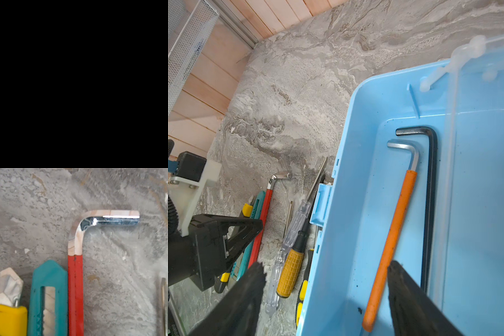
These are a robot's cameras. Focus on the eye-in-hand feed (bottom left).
For this image, determine the depth of the red-sleeved hex key located at (x=75, y=296).
(A) 0.103 m
(B) 0.195 m
-> A
Compute the norm of the vector from the spot at (x=112, y=239) to the red-sleeved hex key located at (x=75, y=296).
(A) 0.047 m
(B) 0.029 m
-> A
For this image, determine the depth of the spot at (x=97, y=229).
(A) 0.068 m
(B) 0.116 m
-> B
